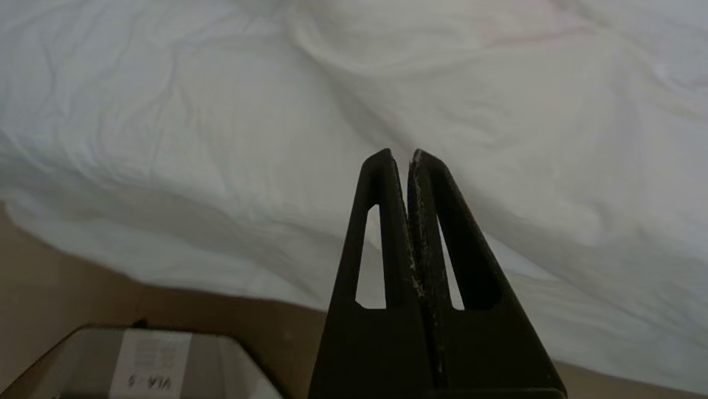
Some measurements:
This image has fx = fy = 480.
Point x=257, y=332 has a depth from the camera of 99.4 centimetres.
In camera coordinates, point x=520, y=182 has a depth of 38.4 centimetres.
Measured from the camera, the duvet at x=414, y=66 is 37.6 centimetres away.
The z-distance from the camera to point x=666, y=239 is 36.1 centimetres.
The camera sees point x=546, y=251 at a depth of 39.4 centimetres.
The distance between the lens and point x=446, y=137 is 38.5 centimetres.
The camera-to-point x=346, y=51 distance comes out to 40.4 centimetres.
